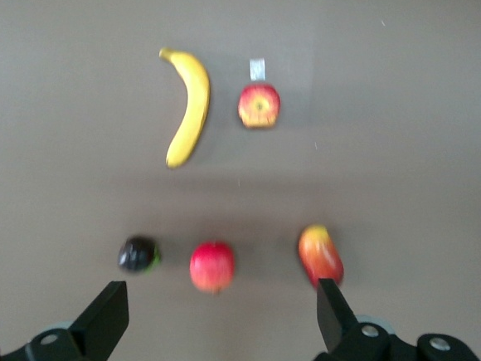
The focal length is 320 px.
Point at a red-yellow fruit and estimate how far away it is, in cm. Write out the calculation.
Position in the image: (318, 253)
Opposite edges: (302, 264), (335, 249)
Size in pixels = √((335 - 302)² + (264 - 249)²) = 36 px
Physical size ≈ 6.1 cm
Depth = focal length × physical size / size in pixels = 320 × 6.1 / 36 = 54.2 cm
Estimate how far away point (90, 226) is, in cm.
58.3
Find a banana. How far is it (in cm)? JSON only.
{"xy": [191, 70], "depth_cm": 50.1}
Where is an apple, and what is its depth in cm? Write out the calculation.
Position in the image: (211, 267)
Opposite edges: (212, 241), (212, 293)
Size in pixels = 293 - 241 = 52 px
Physical size ≈ 8.4 cm
Depth = focal length × physical size / size in pixels = 320 × 8.4 / 52 = 51.7 cm
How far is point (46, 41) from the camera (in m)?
0.524
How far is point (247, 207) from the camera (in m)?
0.572
